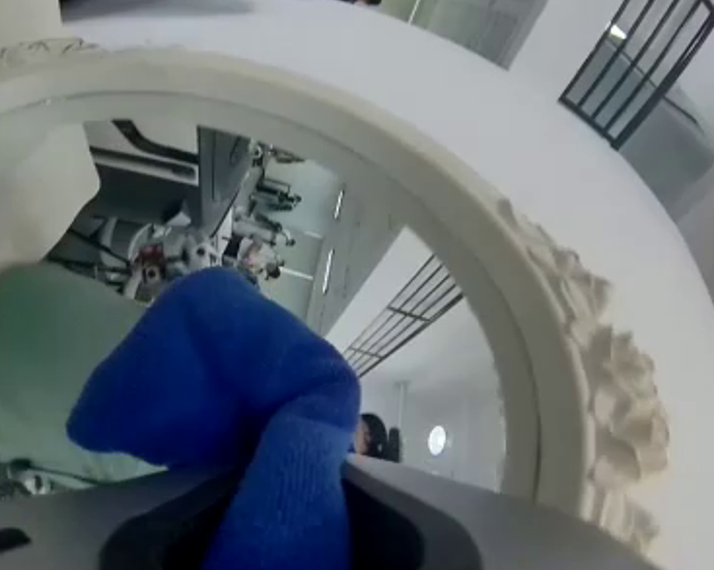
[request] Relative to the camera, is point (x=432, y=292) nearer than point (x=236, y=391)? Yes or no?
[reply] no
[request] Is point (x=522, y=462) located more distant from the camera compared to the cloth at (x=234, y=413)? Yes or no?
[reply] yes
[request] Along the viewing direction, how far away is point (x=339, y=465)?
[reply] In camera coordinates, point (x=339, y=465) has a depth of 83mm.
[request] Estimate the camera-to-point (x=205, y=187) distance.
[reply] In this image, the depth of point (x=205, y=187) is roughly 824mm.
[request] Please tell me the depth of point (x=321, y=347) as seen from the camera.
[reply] Seen from the camera, point (x=321, y=347) lies at a depth of 108mm.
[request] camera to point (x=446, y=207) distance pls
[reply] Along the camera's viewing axis, point (x=446, y=207) is 233mm out.
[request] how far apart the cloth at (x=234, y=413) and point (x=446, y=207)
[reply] Straight-line distance, the cloth at (x=234, y=413) to point (x=446, y=207): 210mm.
